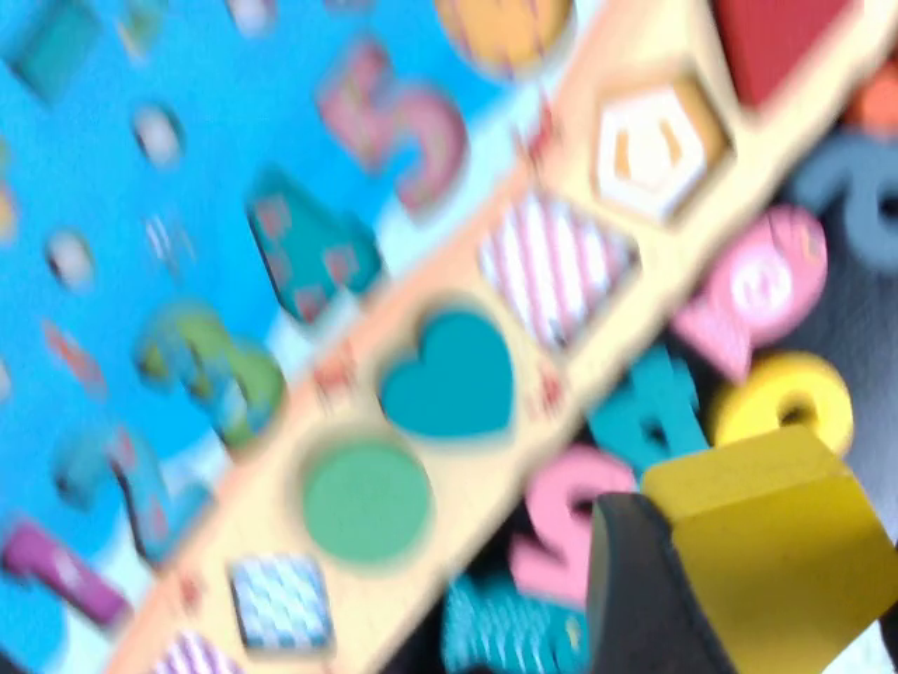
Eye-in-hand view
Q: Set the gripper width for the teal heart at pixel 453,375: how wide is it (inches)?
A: 1.2
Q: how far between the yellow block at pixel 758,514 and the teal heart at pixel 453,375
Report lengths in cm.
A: 11.5
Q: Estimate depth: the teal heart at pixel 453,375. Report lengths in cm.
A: 21.2
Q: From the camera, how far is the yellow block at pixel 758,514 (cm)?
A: 10.3
